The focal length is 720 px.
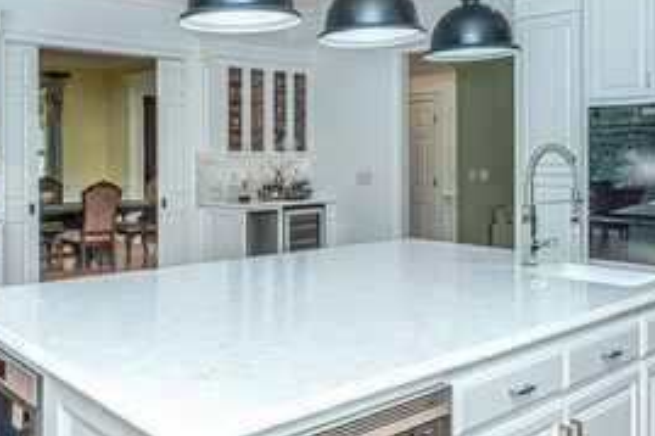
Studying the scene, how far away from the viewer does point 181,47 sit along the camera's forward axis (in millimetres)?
6222

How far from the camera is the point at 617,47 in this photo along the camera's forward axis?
4403mm

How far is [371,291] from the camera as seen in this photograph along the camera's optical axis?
242cm

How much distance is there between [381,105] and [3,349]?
17.0 ft

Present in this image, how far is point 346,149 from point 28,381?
18.0ft

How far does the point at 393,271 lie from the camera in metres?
2.82

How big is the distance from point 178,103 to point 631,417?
475 cm

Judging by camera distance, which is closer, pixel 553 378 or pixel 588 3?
pixel 553 378

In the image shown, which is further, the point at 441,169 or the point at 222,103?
the point at 441,169

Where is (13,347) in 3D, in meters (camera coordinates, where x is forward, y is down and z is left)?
(1.64, 0.31, 0.76)

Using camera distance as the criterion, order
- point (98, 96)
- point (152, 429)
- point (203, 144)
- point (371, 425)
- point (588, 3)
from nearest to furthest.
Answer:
point (152, 429) < point (371, 425) < point (588, 3) < point (203, 144) < point (98, 96)

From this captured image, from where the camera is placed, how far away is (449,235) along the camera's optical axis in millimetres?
8419

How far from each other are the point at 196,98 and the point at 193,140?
381mm

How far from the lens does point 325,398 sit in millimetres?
1398

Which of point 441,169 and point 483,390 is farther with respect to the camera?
point 441,169

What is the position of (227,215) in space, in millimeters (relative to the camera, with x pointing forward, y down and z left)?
(6376, -27, 924)

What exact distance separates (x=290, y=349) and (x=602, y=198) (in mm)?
3285

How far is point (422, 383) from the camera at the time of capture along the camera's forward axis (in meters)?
1.66

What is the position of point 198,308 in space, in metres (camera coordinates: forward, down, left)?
(2.09, 0.26, 0.39)

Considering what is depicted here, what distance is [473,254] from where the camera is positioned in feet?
10.8

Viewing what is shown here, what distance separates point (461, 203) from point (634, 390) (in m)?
5.55

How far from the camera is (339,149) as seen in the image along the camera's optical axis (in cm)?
699

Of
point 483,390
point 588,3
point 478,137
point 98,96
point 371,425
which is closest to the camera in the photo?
point 371,425
